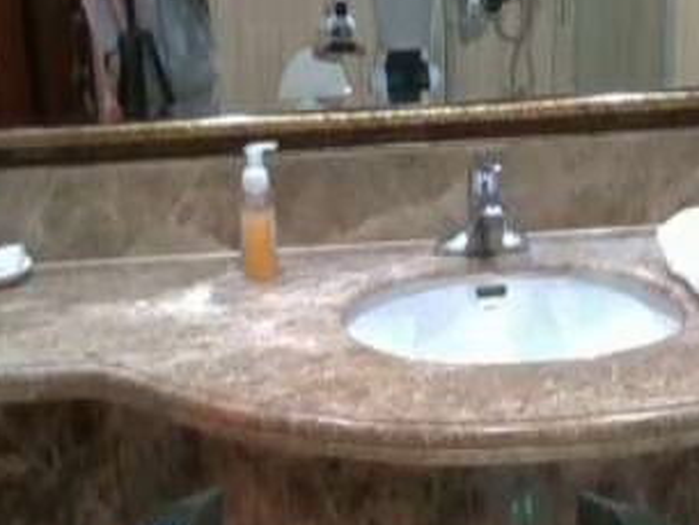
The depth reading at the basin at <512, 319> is 85 cm.
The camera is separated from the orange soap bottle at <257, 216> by 93 cm.
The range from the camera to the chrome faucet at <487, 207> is 93 cm.
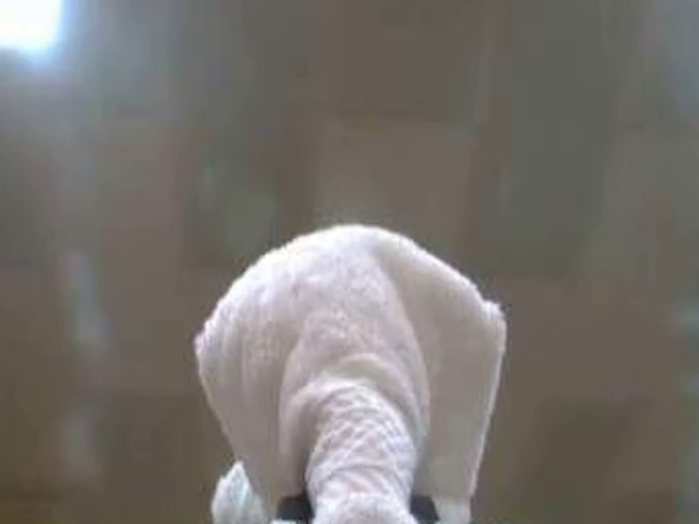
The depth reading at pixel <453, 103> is 112 cm.
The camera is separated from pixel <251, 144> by 113 cm.
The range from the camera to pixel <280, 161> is 115 cm.
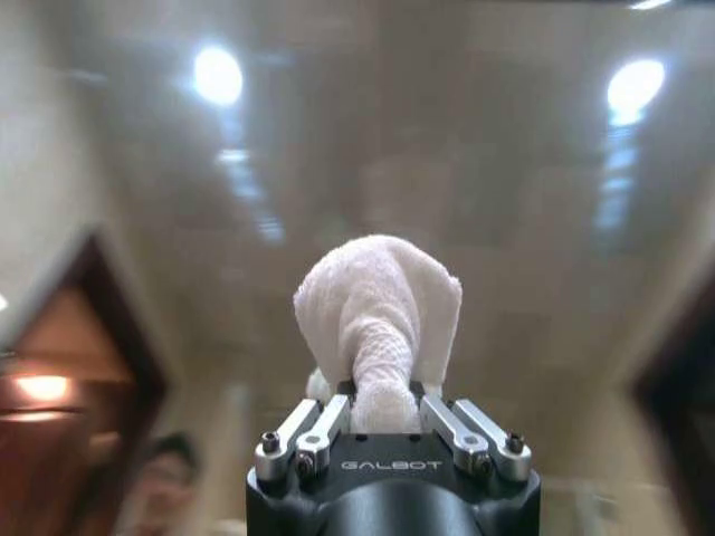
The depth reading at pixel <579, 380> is 171 cm.
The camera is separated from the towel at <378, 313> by 20 cm.
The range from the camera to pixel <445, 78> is 103 cm.
